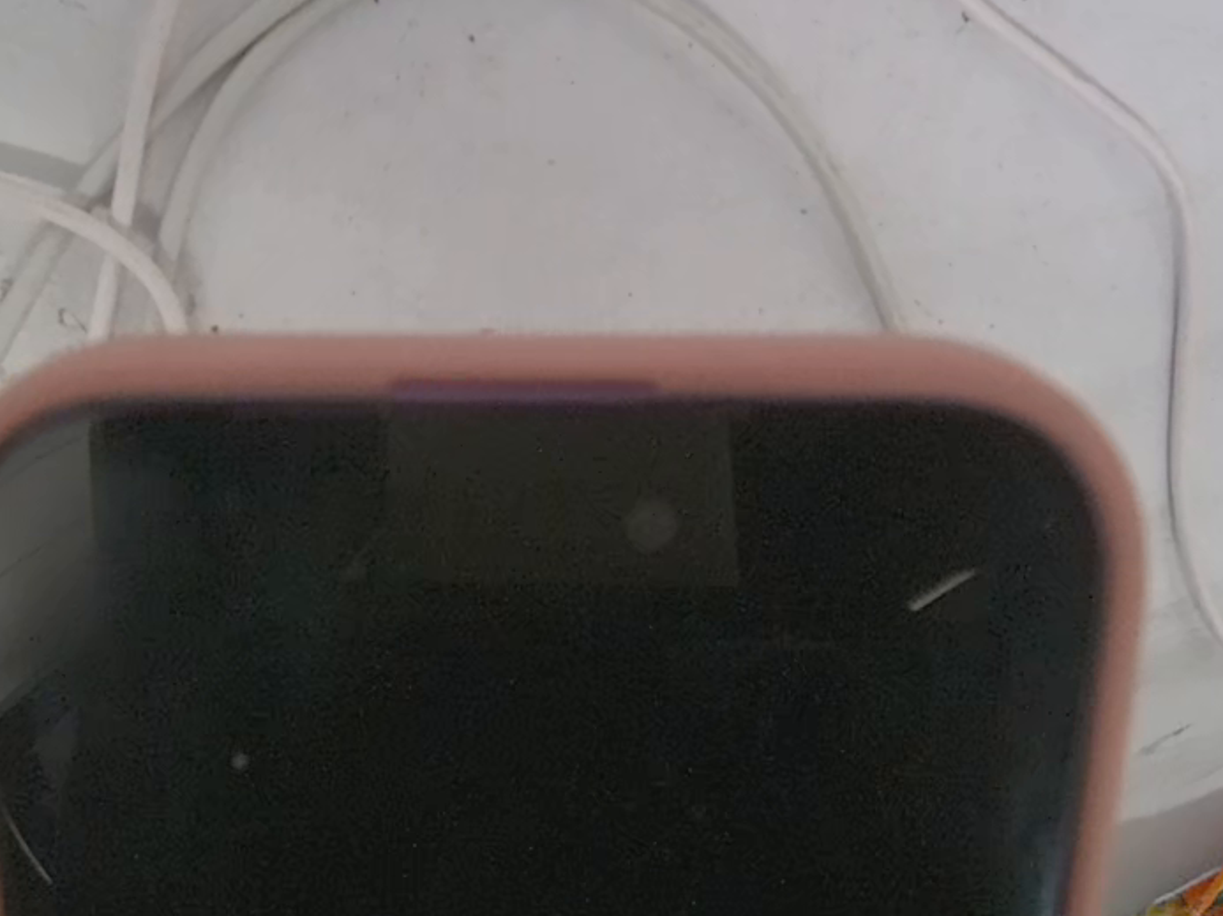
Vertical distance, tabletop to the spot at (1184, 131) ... 0.0 centimetres
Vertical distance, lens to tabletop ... 23.9 centimetres
